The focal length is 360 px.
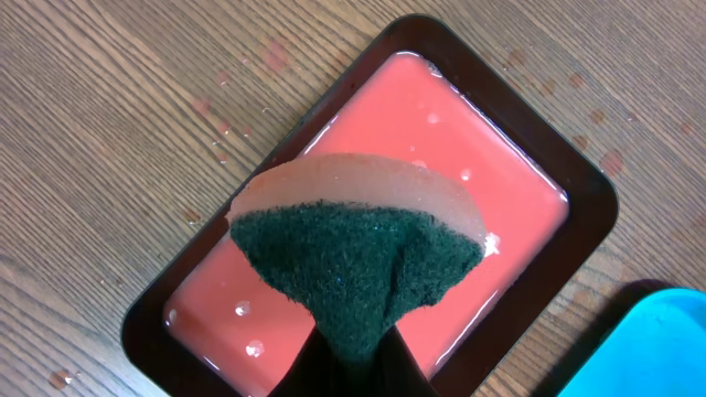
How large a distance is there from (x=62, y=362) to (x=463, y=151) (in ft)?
1.006

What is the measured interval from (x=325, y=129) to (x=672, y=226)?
0.271 m

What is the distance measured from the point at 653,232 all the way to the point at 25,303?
44.7 centimetres

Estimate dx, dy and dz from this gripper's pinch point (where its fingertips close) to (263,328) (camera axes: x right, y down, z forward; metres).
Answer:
(-0.061, 0.053, 0.146)

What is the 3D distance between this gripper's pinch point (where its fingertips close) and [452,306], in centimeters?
17.6

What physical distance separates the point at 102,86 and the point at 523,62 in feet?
0.980

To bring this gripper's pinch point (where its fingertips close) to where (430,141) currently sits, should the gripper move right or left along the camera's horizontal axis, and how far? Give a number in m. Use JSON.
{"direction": "right", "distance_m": 0.055}

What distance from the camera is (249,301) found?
241mm

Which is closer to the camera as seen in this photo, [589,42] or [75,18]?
[75,18]

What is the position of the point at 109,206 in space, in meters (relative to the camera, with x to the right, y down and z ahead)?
(-0.165, 0.005, 0.239)

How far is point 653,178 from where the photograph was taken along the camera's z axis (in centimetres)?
26.9

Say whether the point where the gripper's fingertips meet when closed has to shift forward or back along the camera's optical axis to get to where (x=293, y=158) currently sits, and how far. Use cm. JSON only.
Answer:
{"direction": "forward", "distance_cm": 14.2}

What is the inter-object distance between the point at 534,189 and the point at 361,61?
15.2cm

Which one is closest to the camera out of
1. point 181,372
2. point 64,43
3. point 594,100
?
point 181,372

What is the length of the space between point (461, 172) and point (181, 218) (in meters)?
0.196

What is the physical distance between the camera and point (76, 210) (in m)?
0.238

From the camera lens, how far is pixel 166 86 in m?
0.244

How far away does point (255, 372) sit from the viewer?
0.240 metres

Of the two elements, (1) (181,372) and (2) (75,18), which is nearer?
(1) (181,372)

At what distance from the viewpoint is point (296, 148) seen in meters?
0.230

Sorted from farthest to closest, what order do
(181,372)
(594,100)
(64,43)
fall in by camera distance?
1. (594,100)
2. (64,43)
3. (181,372)

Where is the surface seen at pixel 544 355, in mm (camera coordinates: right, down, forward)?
(139, 115, 260)

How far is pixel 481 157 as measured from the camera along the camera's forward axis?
0.834 ft

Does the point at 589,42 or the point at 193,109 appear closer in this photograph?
the point at 193,109

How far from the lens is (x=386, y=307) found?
0.070 m

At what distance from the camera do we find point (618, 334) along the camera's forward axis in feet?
0.853

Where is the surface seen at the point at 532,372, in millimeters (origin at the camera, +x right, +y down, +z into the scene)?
(130, 126, 259)
